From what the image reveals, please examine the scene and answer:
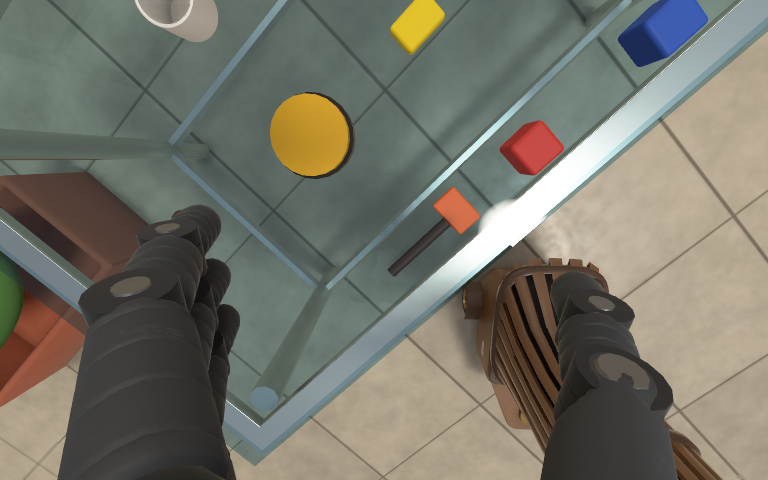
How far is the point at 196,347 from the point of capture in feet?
0.20

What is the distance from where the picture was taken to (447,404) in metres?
1.42

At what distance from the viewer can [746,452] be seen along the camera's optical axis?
1424 millimetres

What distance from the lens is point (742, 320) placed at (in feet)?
4.17

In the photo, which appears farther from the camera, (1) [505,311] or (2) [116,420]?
(1) [505,311]

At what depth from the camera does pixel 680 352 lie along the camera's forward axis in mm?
1315

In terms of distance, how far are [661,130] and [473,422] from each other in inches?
53.36

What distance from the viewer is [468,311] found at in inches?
45.31

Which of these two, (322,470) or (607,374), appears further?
(322,470)

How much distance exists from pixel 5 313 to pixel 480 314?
1424 mm

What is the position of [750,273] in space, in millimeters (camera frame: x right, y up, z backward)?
(1393, -127, -1223)

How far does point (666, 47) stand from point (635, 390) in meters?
0.46

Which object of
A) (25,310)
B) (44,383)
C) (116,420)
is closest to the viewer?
(116,420)

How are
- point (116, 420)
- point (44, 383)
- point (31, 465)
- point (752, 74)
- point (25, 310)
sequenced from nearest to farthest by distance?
point (116, 420) < point (752, 74) < point (25, 310) < point (44, 383) < point (31, 465)

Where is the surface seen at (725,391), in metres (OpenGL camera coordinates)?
(1.435, -0.636, -1.352)

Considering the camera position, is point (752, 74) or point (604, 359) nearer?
point (604, 359)

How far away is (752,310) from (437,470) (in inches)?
57.45

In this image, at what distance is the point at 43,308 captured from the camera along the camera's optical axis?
4.388ft

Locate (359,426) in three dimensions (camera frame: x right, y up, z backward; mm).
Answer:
(-111, -848, -1463)

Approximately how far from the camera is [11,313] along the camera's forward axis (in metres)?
0.91

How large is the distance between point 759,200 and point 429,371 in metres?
1.37

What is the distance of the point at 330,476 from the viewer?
1.54 metres

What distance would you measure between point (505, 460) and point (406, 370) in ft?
2.15
